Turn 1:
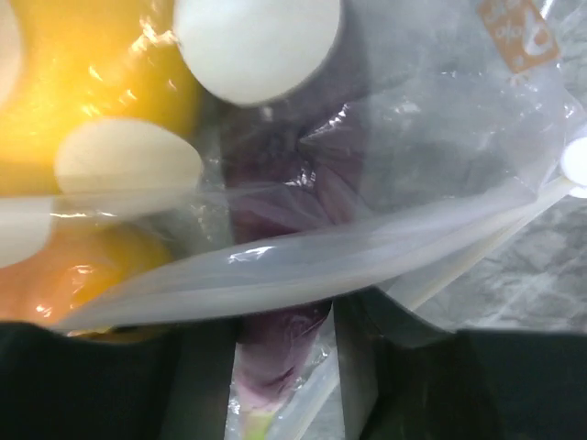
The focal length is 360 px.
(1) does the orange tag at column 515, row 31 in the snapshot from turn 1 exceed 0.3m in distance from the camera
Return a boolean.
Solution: false
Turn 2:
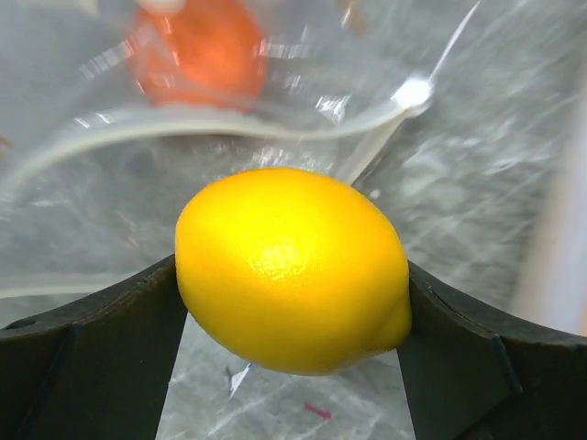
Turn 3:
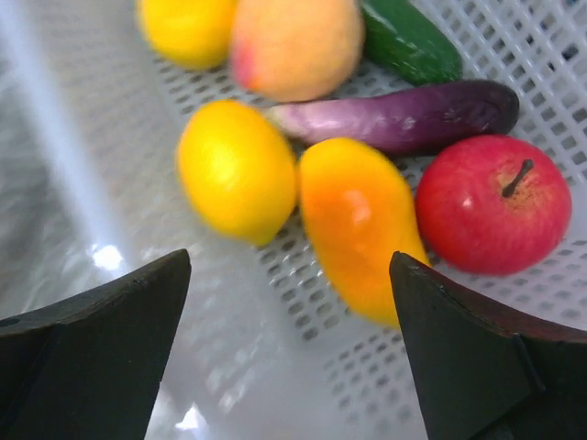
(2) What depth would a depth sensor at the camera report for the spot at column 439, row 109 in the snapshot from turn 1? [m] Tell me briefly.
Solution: Its depth is about 0.136m.
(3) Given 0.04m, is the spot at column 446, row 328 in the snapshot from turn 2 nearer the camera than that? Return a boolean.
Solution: false
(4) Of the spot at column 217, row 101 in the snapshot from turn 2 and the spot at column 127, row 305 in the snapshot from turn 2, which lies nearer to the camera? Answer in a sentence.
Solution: That's the spot at column 127, row 305 in the snapshot from turn 2.
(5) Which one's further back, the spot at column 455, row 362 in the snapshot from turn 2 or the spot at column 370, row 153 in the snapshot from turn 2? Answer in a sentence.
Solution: It would be the spot at column 370, row 153 in the snapshot from turn 2.
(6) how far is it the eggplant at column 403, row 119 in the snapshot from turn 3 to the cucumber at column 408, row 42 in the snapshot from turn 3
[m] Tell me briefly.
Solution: They're about 0.054m apart.
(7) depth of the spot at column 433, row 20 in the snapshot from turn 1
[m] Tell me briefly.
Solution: The depth is 0.126m.
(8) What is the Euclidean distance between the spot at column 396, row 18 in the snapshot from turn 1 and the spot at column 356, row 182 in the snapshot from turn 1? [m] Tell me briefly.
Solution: Around 0.059m, point to point.
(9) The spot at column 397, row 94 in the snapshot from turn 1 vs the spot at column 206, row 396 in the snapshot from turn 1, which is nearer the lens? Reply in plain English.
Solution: Should be the spot at column 206, row 396 in the snapshot from turn 1.
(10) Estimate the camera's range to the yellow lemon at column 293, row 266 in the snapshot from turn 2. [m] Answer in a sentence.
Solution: The camera is 0.099m from the yellow lemon at column 293, row 266 in the snapshot from turn 2.
